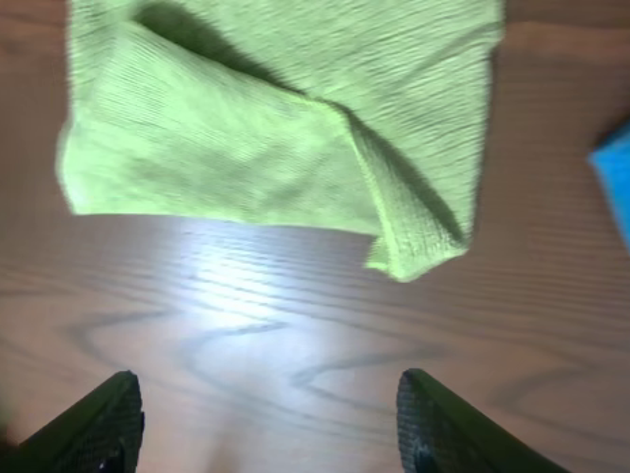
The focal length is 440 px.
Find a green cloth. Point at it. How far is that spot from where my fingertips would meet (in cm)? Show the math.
Where the fingertips would meet: pixel (262, 404), depth ≈ 9.5 cm
Green cloth: pixel (272, 110), depth ≈ 24.6 cm
Ahead = object depth - fingertip depth = 24.6 - 9.5 = 15.1 cm
Right of the fingertips ≈ 0.5 cm
Down from the fingertips ≈ -10.8 cm
Total distance = √(ahead² + right² + down²) = √(15.1² + 0.5² + (-10.8)²) = 18.6 cm
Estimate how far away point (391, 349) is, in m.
0.31
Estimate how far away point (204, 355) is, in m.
0.35
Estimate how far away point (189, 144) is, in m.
0.28
